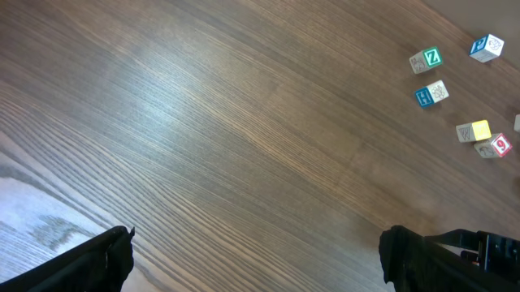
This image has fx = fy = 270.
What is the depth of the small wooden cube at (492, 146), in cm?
44.5
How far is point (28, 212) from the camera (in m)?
0.352
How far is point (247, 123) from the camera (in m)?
0.404
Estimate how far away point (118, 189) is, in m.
0.370
